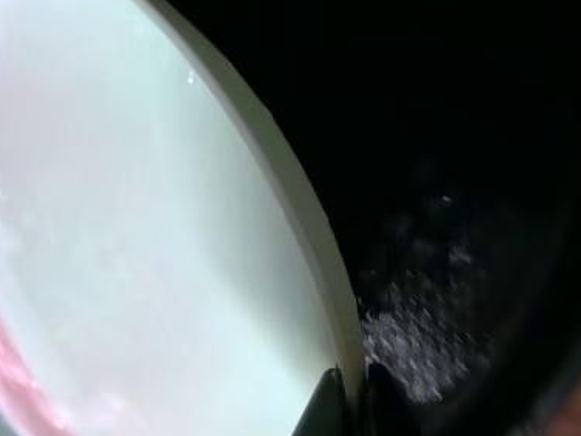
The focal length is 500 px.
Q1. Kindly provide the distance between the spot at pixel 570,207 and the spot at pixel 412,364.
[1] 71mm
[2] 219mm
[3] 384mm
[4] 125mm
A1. [1] 71mm

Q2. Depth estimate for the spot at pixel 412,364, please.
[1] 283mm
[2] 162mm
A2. [2] 162mm

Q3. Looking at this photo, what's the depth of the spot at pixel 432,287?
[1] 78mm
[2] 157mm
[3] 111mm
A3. [2] 157mm

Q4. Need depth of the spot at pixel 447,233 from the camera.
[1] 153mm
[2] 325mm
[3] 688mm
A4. [1] 153mm

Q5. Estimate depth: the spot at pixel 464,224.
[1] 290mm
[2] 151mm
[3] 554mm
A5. [2] 151mm

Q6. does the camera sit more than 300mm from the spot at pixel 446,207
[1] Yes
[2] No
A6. [2] No

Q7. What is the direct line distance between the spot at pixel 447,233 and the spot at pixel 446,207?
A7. 8mm

